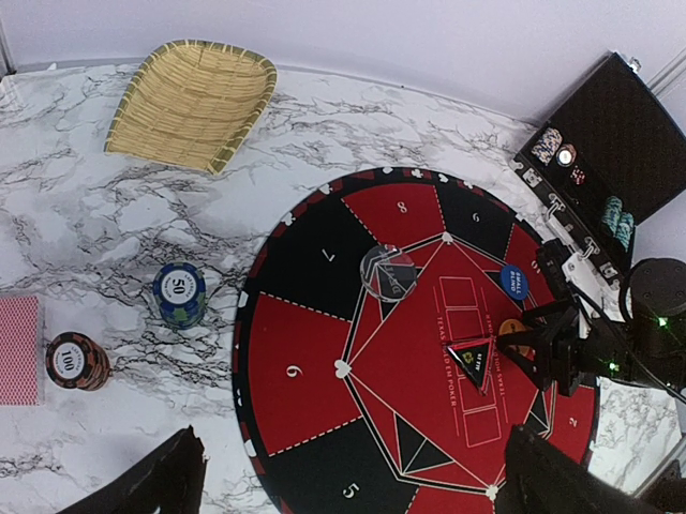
Input: Give the depth of the black case located at x=616, y=161 relative to the camera. Measure in m. Just the number.
Output: 0.569
Input: For my depth test, please say which of the wicker tray located at x=193, y=102 and the marble desk located at x=129, y=214 is the farther object.
Output: wicker tray
Input: Estimate how far the surface at x=626, y=44 lies from the surface at x=175, y=51 in the physical scene. Measure in m. Just the number.
Output: 0.760
Input: From this vantage point, how far off is the surface at x=382, y=216 in m? Just the number.
Output: 0.398
Input: Using depth, how far is the wicker tray located at x=193, y=102 from the marble desk located at x=129, y=214 in m? Just the number.
Output: 0.163
Input: Estimate the distance that separates the surface at x=382, y=216 and the black case located at x=616, y=161. Measure in m. Just the number.
Output: 0.548
